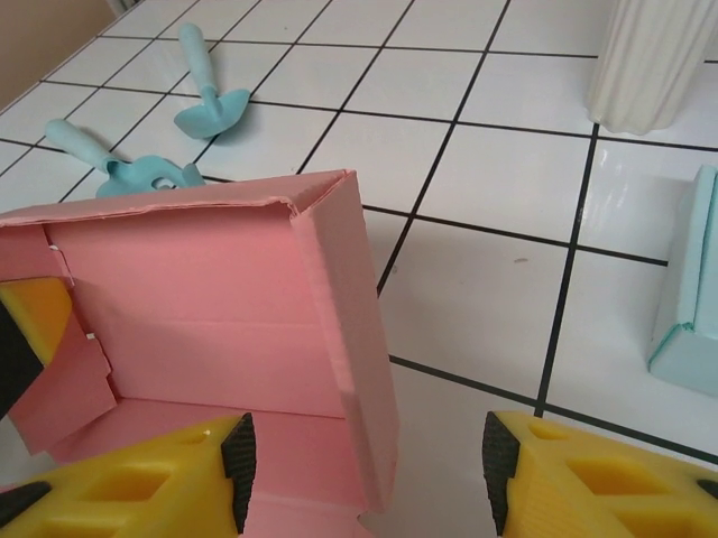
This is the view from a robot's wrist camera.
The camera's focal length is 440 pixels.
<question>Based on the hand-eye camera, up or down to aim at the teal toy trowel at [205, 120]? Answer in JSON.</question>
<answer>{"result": "up"}</answer>
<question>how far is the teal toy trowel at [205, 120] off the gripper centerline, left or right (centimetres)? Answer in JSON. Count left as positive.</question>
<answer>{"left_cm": 14.2}</answer>
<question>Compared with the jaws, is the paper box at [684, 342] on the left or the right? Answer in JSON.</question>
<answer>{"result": "right"}</answer>
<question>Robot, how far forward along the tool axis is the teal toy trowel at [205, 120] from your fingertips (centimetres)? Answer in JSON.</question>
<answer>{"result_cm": 35.2}</answer>
